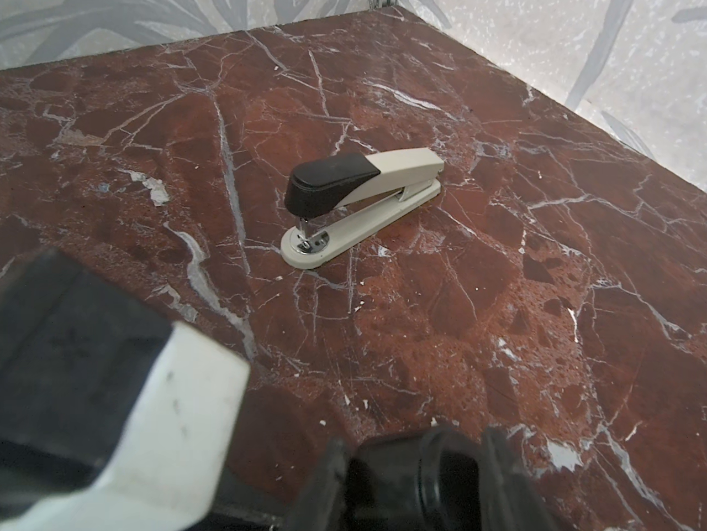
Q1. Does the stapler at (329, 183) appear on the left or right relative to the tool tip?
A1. left

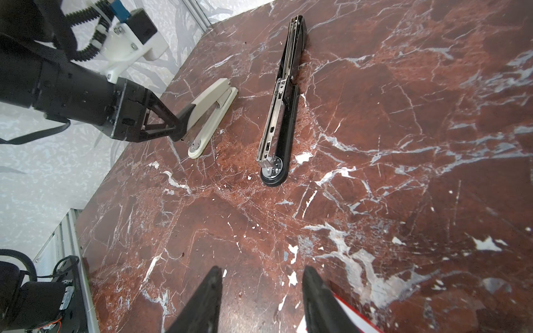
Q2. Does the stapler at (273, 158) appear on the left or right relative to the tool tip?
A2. right

